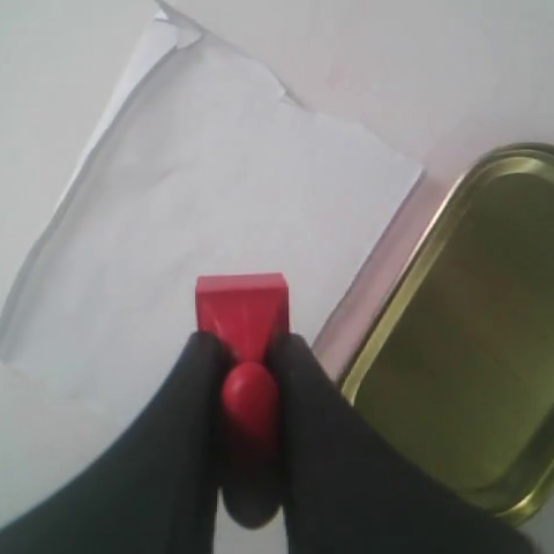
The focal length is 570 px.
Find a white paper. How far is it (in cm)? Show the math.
Location: (210, 176)
Endpoints: (99, 409), (288, 96)
Size in the image = sqrt((288 - 99)^2 + (409 - 96)^2) = 366 px
Real size: about 14.1 cm
Distance = focal length * real size / size in the image = 570 * 14.1 / 366 = 22.0 cm
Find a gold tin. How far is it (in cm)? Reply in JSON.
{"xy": [479, 374], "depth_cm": 21.0}
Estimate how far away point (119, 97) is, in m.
0.22
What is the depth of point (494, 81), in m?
0.20
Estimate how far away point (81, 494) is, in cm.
6.7
